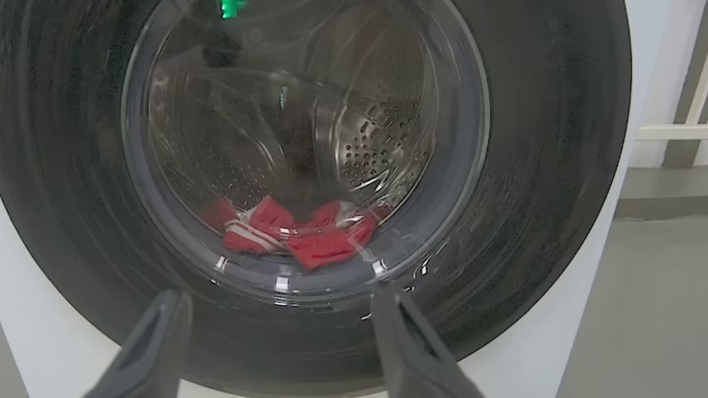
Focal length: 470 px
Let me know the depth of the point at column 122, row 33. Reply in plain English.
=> The camera sees the point at column 122, row 33 at a depth of 320 mm.
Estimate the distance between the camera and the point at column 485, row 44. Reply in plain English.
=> In camera coordinates, the point at column 485, row 44 has a depth of 355 mm.
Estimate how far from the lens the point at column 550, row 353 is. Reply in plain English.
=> In camera coordinates, the point at column 550, row 353 has a depth of 521 mm.
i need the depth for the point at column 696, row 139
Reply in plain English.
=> The camera sees the point at column 696, row 139 at a depth of 1492 mm.
